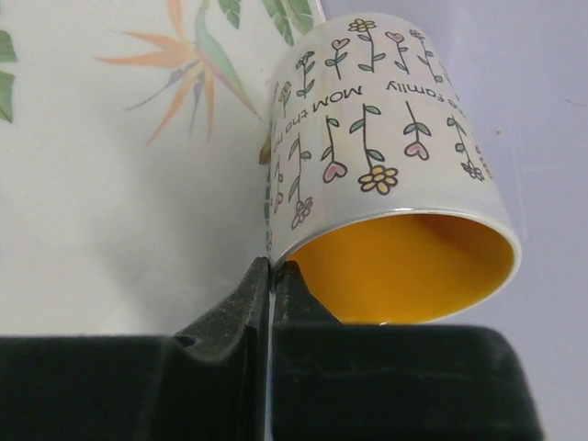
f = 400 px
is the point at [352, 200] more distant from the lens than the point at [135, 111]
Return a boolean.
false

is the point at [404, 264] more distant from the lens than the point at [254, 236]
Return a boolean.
false

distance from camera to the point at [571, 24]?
~16.4 cm

